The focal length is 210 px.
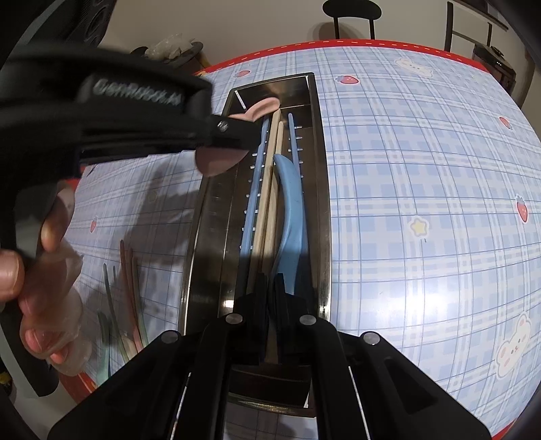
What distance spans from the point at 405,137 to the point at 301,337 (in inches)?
7.85

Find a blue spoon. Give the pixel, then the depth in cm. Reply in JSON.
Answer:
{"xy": [291, 203], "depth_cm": 15.0}

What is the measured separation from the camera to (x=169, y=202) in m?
0.219

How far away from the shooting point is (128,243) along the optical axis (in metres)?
0.221

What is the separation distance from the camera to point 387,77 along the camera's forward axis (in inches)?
7.69

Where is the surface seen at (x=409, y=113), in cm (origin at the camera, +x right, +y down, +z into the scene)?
(15.7, -12.4, 16.7)

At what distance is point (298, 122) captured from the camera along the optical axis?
202 millimetres

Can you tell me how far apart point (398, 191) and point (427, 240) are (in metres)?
0.047

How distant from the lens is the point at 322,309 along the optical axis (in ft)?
0.324

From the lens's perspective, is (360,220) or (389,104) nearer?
(360,220)

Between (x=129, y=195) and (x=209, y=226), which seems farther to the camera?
(x=129, y=195)

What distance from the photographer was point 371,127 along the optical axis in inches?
6.87

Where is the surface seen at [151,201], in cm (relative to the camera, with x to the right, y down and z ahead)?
(-14.9, -3.0, 23.2)

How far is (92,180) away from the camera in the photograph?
0.345 metres

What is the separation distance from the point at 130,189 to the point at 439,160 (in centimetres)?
39.0

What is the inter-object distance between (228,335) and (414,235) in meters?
0.144

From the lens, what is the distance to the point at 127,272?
201 mm

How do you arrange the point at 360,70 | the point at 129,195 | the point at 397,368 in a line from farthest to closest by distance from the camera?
the point at 129,195
the point at 360,70
the point at 397,368
